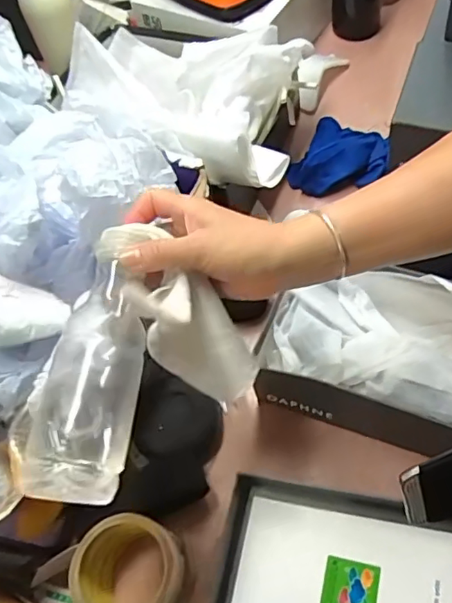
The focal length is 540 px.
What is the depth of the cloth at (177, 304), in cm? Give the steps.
Opposite edges: (124, 224), (230, 404)
Physical span ~ 15.4 cm
Span in the image = sqrt((230 - 124)**2 + (404 - 224)**2) = 209 px
Distance from the camera = focal length * physical span / span in the image = 540 * 15.4 / 209 = 39.8 cm
